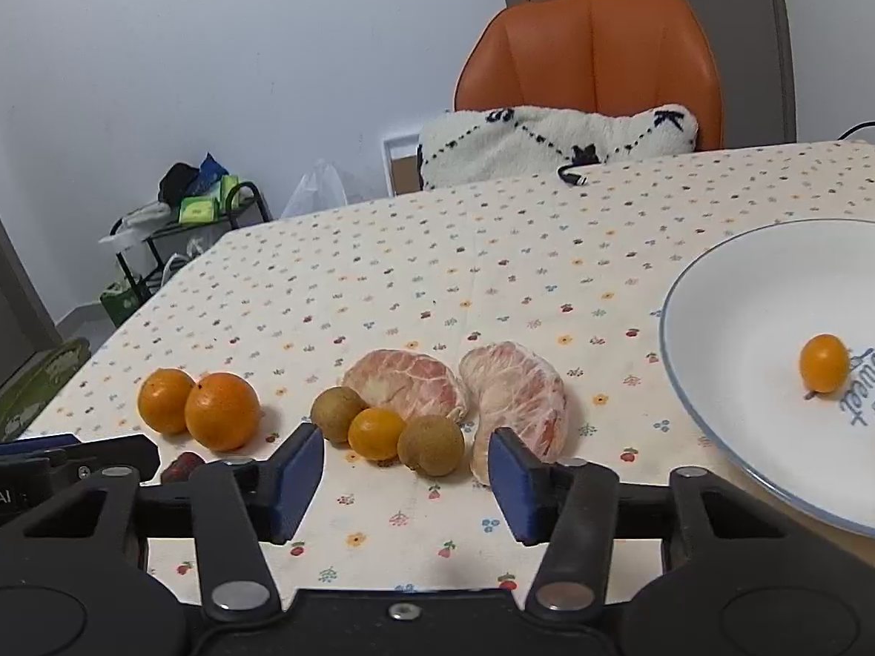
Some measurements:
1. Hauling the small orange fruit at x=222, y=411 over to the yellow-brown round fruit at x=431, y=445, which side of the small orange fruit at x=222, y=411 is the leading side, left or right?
Right
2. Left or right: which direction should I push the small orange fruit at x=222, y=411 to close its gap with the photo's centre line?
Right
